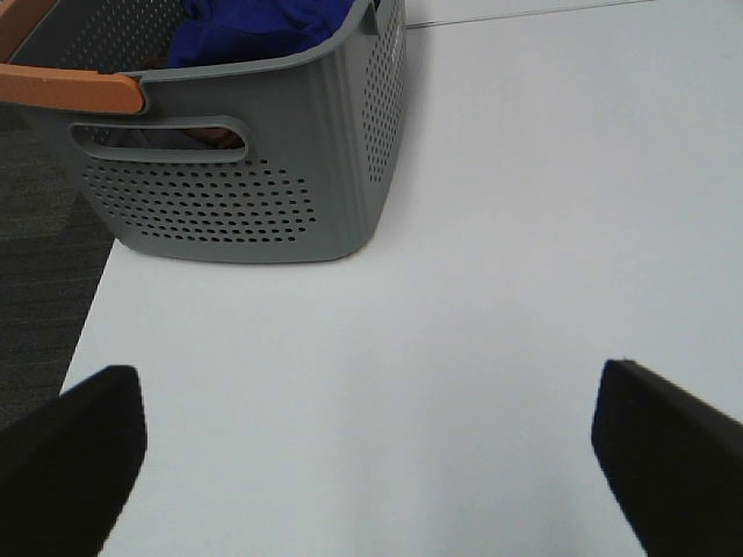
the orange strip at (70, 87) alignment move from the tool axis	Left 6.7 in, then up 1.7 in
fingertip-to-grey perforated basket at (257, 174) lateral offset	Left 2.8 in
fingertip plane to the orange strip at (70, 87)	9.8 in
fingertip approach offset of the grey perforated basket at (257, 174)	11.0 in
